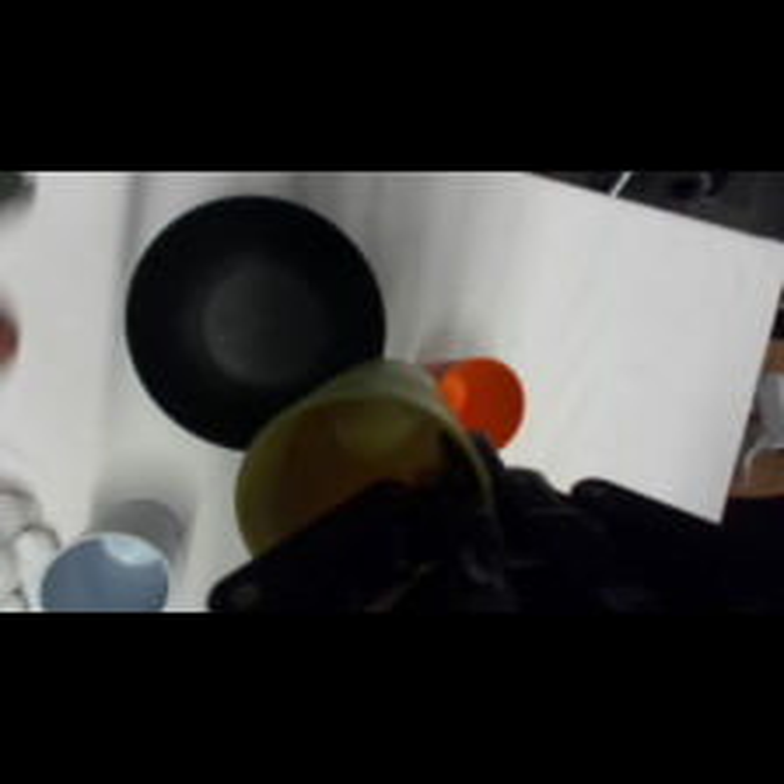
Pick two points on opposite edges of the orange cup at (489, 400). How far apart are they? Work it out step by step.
Real size ≈ 7.7 cm
Endpoints: (461, 361), (512, 432)
Size in the image = √((512 − 461)² + (432 − 361)²) = 87 px
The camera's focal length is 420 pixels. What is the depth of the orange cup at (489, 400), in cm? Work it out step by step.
Distance = focal length × real size ÷ size in the image = 420 × 7.7 ÷ 87 = 37.2 cm
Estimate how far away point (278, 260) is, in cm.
34.5
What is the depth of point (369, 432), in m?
0.203
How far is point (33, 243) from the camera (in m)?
0.307
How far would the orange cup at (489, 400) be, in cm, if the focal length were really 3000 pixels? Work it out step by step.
Distance = focal length × real size ÷ size in the image = 3000 × 7.7 ÷ 87 = 265.5 cm
